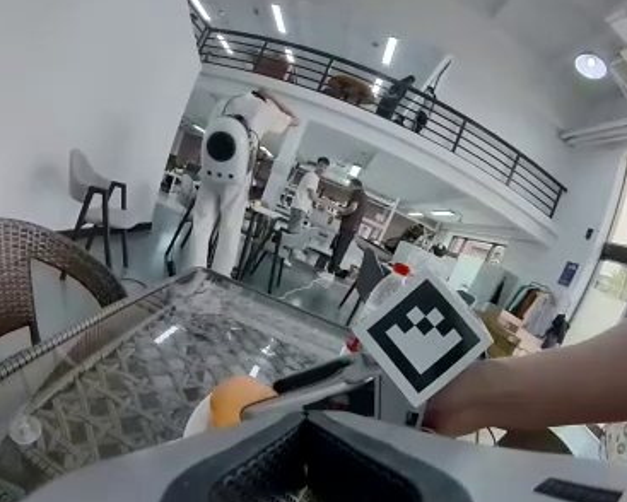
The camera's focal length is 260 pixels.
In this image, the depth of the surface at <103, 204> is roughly 1.22 metres.
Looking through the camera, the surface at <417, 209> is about 7.24 metres away.
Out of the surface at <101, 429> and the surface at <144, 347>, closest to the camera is the surface at <101, 429>.
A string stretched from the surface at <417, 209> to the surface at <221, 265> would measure 6.56 metres.
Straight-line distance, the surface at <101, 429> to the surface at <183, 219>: 2.34 metres.
